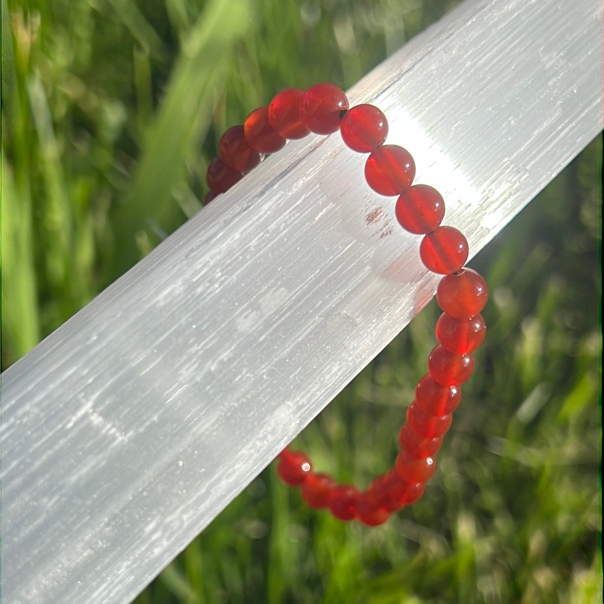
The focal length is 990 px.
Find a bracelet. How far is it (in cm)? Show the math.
Location: (434, 255)
Edge pixels: (325, 83), (422, 494)
Size in pixels = √((422 − 325)² + (494 − 83)²) = 422 px
Actual size ≈ 5.6 cm
Depth = focal length × actual size / size in pixels = 990 × 5.6 / 422 = 13.1 cm
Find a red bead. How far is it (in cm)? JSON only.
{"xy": [390, 170], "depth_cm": 11.9}
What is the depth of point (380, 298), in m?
0.12
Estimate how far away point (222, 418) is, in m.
0.11
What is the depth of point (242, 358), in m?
0.11
